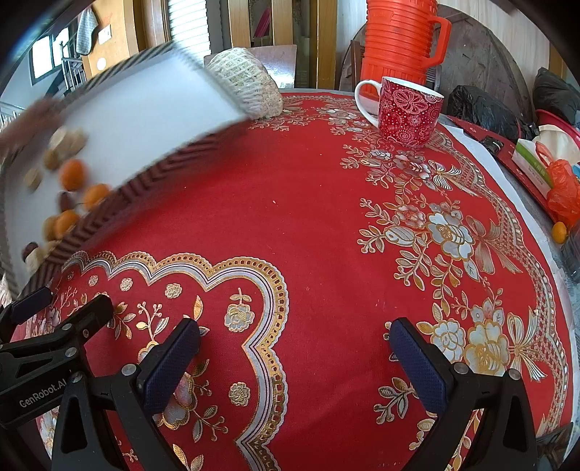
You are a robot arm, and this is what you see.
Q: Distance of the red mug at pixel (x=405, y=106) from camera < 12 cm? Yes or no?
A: No.
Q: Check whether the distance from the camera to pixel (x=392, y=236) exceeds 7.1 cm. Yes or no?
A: Yes.
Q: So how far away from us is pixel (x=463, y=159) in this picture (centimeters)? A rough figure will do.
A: 24
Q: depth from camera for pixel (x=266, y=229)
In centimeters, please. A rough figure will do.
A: 16
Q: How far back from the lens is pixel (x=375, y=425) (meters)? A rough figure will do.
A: 0.08
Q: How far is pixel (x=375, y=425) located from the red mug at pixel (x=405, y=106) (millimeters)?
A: 298
